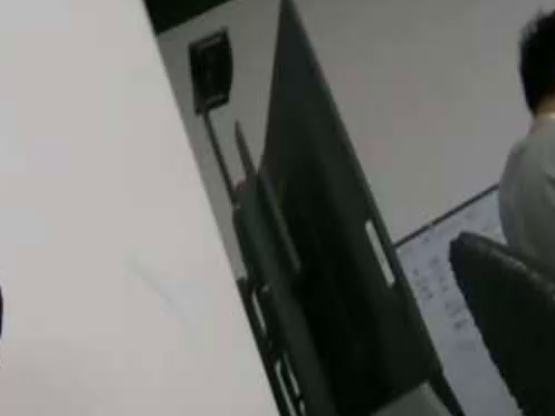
farthest of pixel (374,48) and pixel (171,367):
Pixel (374,48).
farthest of pixel (296,233) and pixel (343,36):
Pixel (343,36).
farthest of pixel (485,98) and pixel (169,272):
Pixel (485,98).
depth of pixel (216,399):
827 millimetres.
distance between pixel (169,272) and pixel (296,233):
302 millimetres.
line length pixel (216,399) to pixel (374,48):
2873 millimetres.
